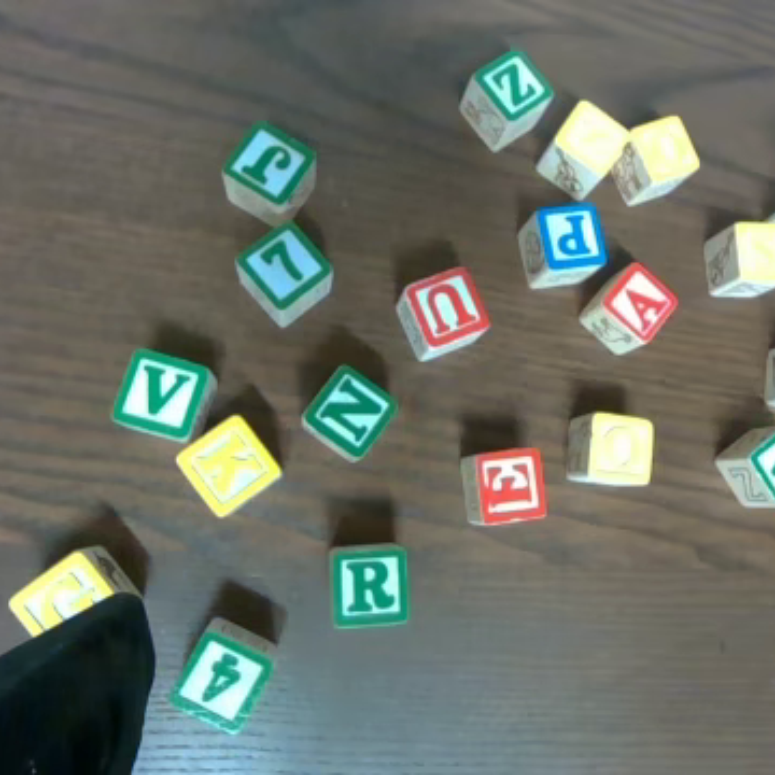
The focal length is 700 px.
If a cloth is pulled across the picture starting from the left edge, which gets covered first: the plain-looking yellow block near (87, 578) or the red-lettered cube near (504, 474)?
the plain-looking yellow block

From which side should air be blown at the red-lettered cube near (504, 474) to move it away from the photo's middle, left or right?
left

